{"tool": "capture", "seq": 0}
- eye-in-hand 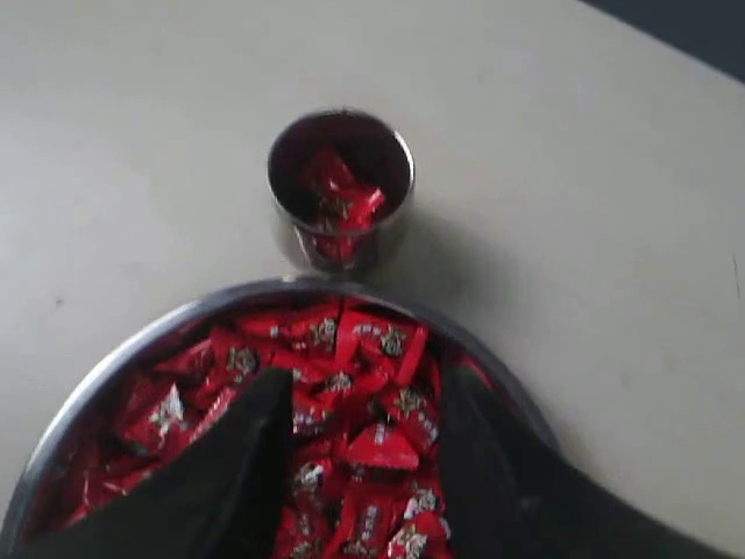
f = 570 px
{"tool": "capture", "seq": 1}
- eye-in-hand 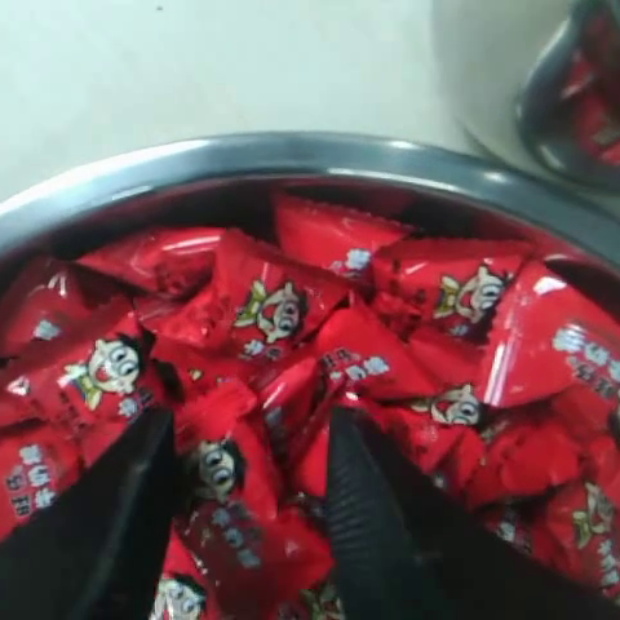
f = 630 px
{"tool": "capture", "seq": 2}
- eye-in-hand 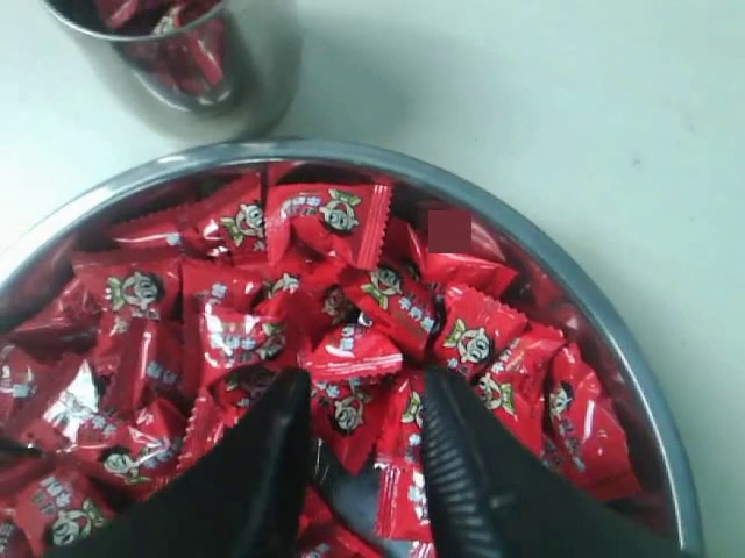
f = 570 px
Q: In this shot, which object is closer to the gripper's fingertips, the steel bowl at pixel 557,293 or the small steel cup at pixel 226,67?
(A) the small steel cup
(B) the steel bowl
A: B
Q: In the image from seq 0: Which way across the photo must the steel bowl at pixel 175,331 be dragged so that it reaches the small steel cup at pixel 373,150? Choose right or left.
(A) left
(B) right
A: B
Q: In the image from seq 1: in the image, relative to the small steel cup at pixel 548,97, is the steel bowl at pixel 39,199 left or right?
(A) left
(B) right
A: A
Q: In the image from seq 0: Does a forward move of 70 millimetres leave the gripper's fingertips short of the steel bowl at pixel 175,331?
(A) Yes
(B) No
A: A
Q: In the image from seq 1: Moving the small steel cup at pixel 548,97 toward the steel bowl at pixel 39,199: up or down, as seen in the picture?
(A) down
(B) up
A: A
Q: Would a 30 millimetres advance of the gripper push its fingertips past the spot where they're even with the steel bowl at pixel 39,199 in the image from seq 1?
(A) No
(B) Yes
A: B
